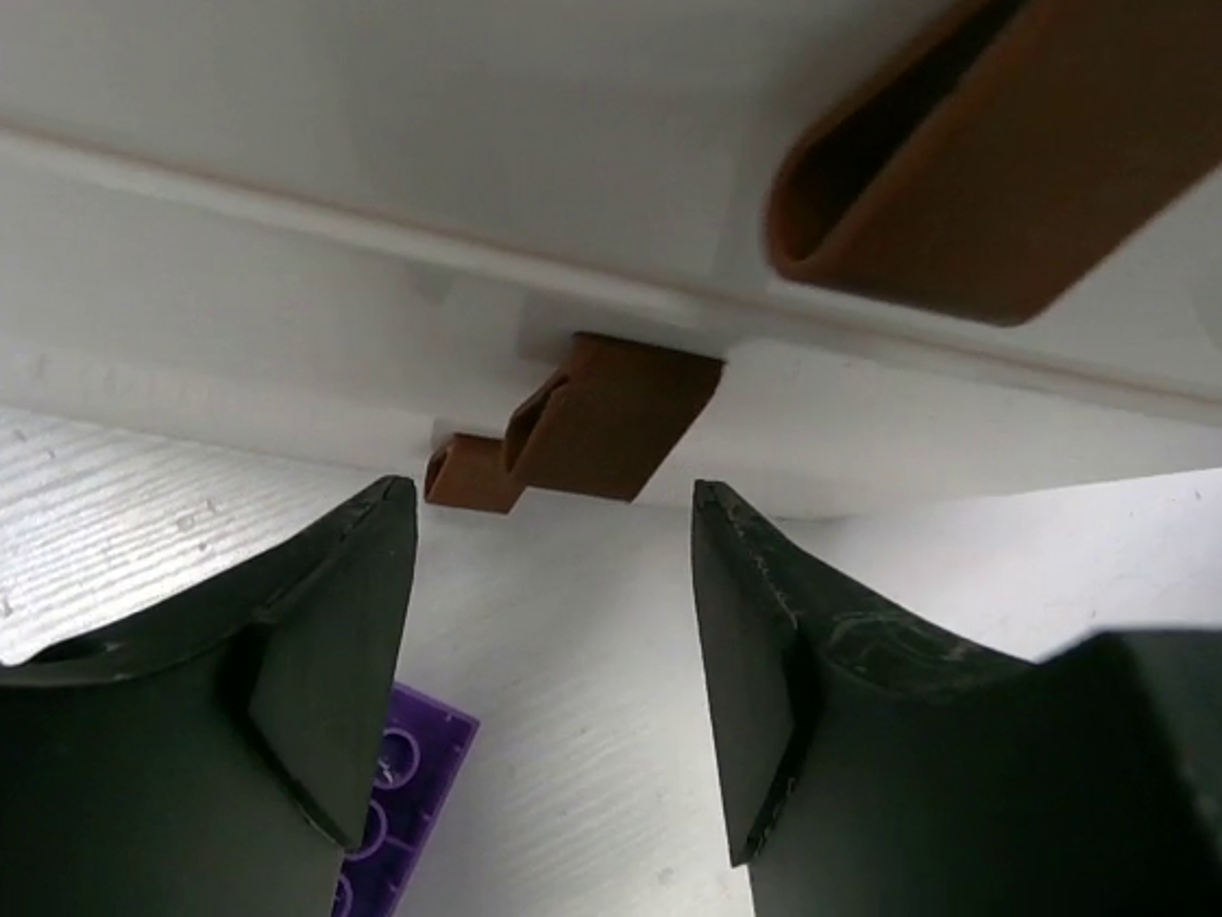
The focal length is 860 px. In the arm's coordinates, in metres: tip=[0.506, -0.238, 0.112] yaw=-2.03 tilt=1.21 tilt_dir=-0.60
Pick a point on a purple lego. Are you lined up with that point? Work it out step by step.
Purple lego: pixel (430, 737)
Going straight down, the gripper lands at: (549, 498)
Offset right in the image ≈ -0.005 m
Offset up in the image ≈ -0.045 m
Image right, in the arm's axes = (cos(yaw), sin(yaw)) = (cos(-2.03), sin(-2.03)) = (-0.443, -0.896)
Image up, in the arm's axes = (-sin(yaw), cos(yaw)) = (0.896, -0.443)
Move = offset right × image right + offset up × image up = -0.005 × (-0.443, -0.896) + (-0.045) × (0.896, -0.443) = (-0.038, 0.024) m
New position = tip + move = (0.506, -0.238) + (-0.038, 0.024) = (0.468, -0.214) m
Distance to move = √((-0.038)² + 0.024²) = 0.045 m
Lined up (within 0.02 m)? 0.045 ≥ 0.02, so no
